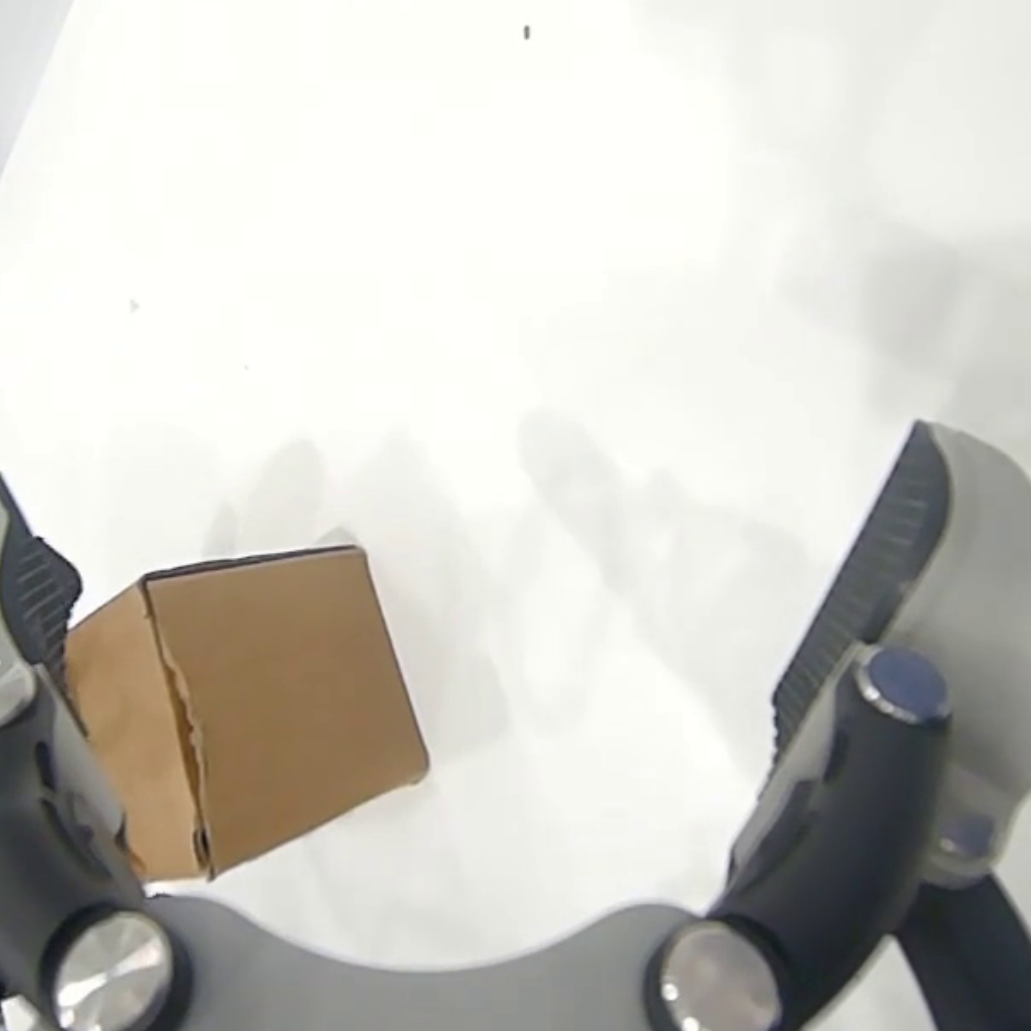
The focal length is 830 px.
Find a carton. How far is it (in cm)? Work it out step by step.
Pixel: (250, 708)
Endpoints: (198, 564), (286, 843)
Size in pixels = sqrt((286 - 198)^2 + (843 - 564)^2) = 293 px
True size: about 8.3 cm
Distance from the camera = focal length * true size / size in pixels = 830 * 8.3 / 293 = 23.5 cm
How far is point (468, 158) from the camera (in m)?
0.248
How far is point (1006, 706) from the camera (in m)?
0.072
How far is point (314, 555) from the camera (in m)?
0.273
